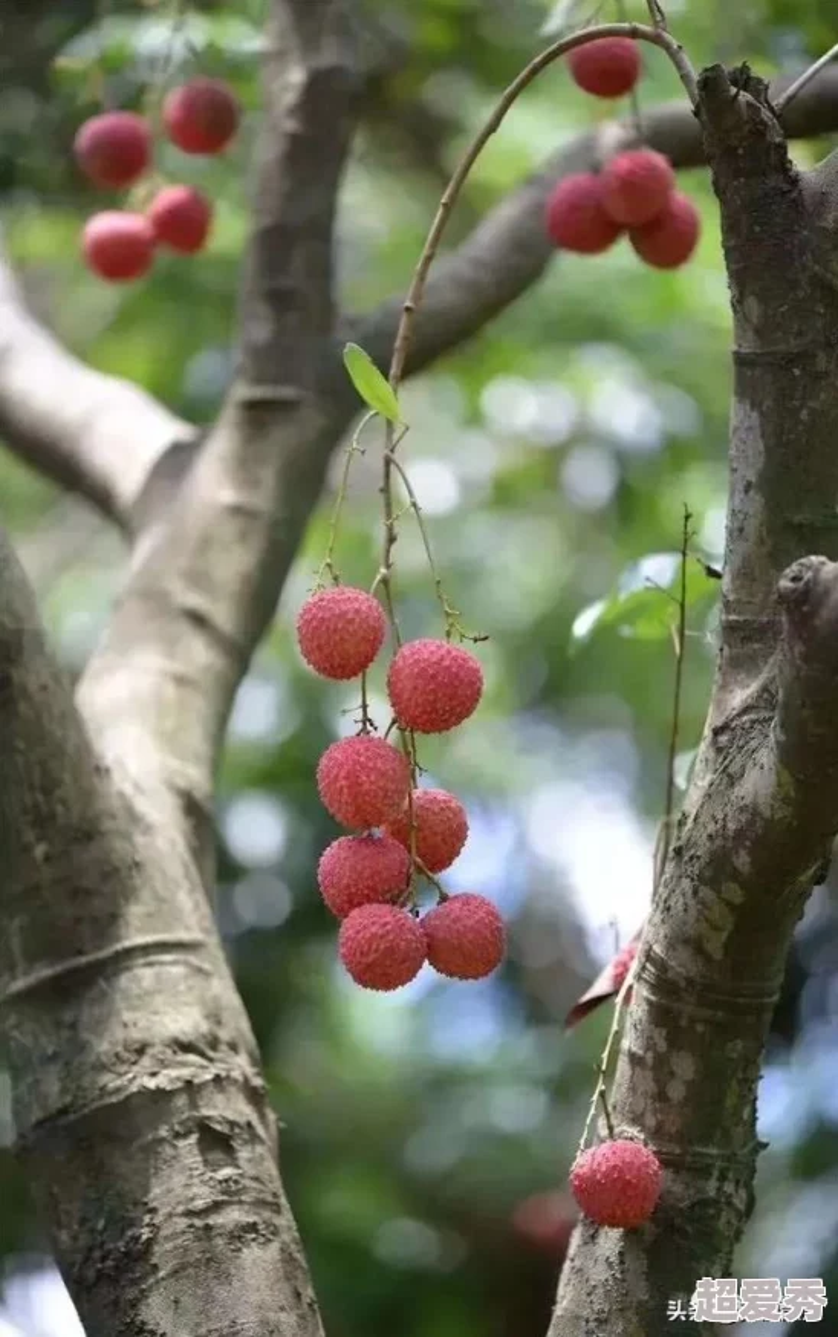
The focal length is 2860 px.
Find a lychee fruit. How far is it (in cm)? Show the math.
Location: (363, 780)
Opposite edges: (326, 748), (398, 811)
Size in pixels = √((398 - 326)² + (811 - 748)²) = 96 px
Real size ≈ 3.2 cm
Depth = focal length × real size / size in pixels = 2860 × 3.2 / 96 = 95.3 cm
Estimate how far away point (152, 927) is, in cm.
114.6
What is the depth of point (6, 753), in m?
1.119
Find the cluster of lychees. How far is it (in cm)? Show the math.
Location: (395, 805)
Opposite edges: (364, 591), (416, 973)
Size in pixels = √((416 - 364)² + (973 - 591)²) = 386 px
Real size ≈ 13.0 cm
Depth = focal length × real size / size in pixels = 2860 × 13.0 / 386 = 96.3 cm
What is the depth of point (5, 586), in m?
1.124
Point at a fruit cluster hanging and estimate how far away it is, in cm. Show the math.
Location: (623, 178)
Opposite edges: (598, 40), (647, 263)
Size in pixels = √((647 - 598)² + (263 - 40)²) = 228 px
Real size ≈ 11.1 cm
Depth = focal length × real size / size in pixels = 2860 × 11.1 / 228 = 139.2 cm
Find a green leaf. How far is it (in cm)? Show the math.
Location: (646, 600)
Opposite edges: (571, 637), (704, 571)
Size in pixels = √((704 - 571)² + (637 - 571)²) = 148 px
Real size ≈ 6.6 cm
Depth = focal length × real size / size in pixels = 2860 × 6.6 / 148 = 127.5 cm
